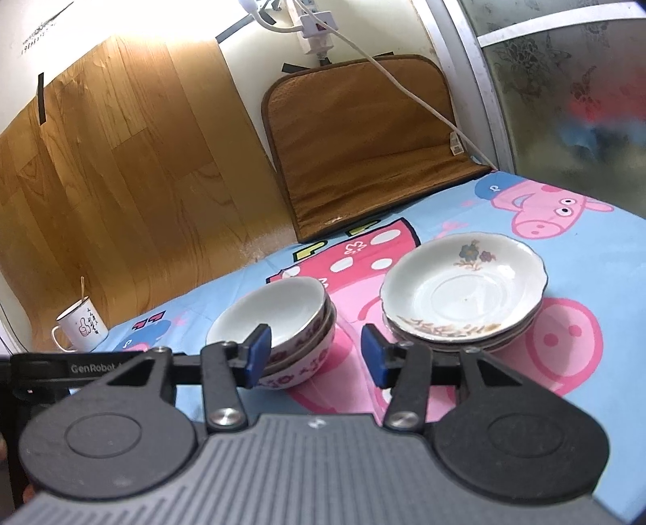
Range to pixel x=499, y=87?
44.1 centimetres.
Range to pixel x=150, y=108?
44.4 centimetres.
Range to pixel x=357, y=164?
53.2 centimetres.
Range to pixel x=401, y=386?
6.9 centimetres.
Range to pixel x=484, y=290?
18.9 centimetres.
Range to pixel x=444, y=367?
8.5 centimetres.
